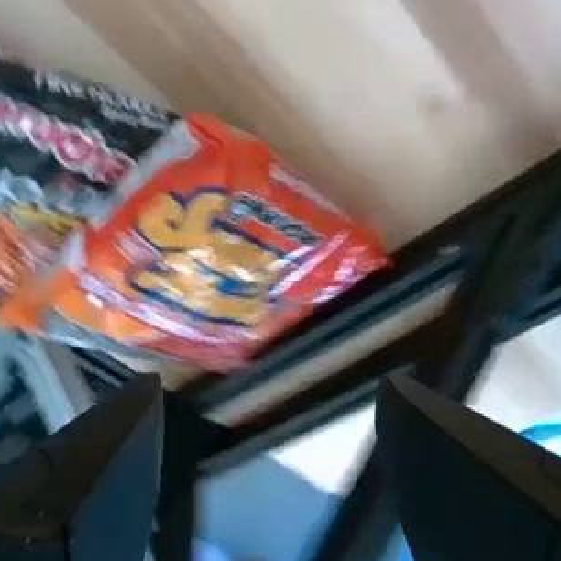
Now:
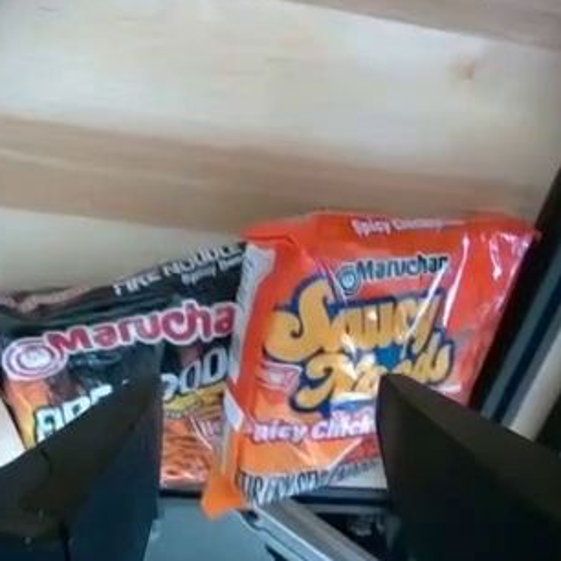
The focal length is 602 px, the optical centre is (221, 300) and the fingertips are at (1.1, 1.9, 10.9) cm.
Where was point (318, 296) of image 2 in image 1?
[210, 206]
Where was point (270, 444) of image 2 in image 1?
[89, 296]
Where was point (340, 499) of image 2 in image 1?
[105, 365]
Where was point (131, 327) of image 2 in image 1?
[27, 118]
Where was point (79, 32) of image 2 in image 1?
out of view
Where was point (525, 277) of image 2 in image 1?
[357, 288]
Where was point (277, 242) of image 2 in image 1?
[210, 142]
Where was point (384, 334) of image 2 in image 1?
[233, 266]
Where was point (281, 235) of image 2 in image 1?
[217, 138]
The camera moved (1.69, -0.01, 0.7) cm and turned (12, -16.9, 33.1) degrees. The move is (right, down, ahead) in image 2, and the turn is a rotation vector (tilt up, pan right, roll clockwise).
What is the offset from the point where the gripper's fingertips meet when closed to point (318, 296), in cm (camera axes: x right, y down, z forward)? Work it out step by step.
In image 1: (210, 206)
Lens distortion: small
With the camera's turn undone = (210, 206) rotated by (-12, 16.9, -33.1) degrees = (366, 296)
Shift in x = 366 - 318 = 48 px
Pixels from centre = 366 - 221 = 145 px
Depth = (focal length · move right - pixels from centre · move ahead) / shift = (602 · 1.69 - 145 · 0.7) / 48 = (1017.38 - 101.5) / 48 = 915.88 / 48 = 19.1 cm
Right of the camera = (x - centre x) · depth / focal length = (318 - 221) · 19.1 / 602 = 3.1 cm
Down from the camera = (y - centre y) · depth / focal length = (296 - 300) · 19.1 / 602 = -0.1 cm
Offset = (right, down, depth) - fingertips = (3.1, -0.1, 19.1) - (1.1, 1.9, 10.9) = (2.0, -2.0, 8.2) cm
If I closed now, would that point be between the fingertips? no
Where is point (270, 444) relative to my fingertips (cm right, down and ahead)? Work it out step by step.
In image 1: (89, 296)
Lens distortion: small
With the camera's turn undone = (89, 296) rotated by (-12, 16.9, -33.1) degrees = (314, 440)
Shift in x = 314 - 270 = 44 px
Pixels from centre = 314 - 221 = 93 px
Depth = (focal length · move right - pixels from centre · move ahead) / shift = (602 · 1.69 - 93 · 0.7) / 44 = (1017.38 - 65.1) / 44 = 952.28 / 44 = 21.6 cm
Right of the camera = (x - centre x) · depth / focal length = (270 - 221) · 21.6 / 602 = 1.8 cm
Down from the camera = (y - centre y) · depth / focal length = (444 - 300) · 21.6 / 602 = 5.2 cm
Offset = (right, down, depth) - fingertips = (1.8, 5.2, 21.6) - (1.1, 1.9, 10.9) = (0.7, 3.3, 10.7) cm
If I closed now, would that point be between the fingertips? no
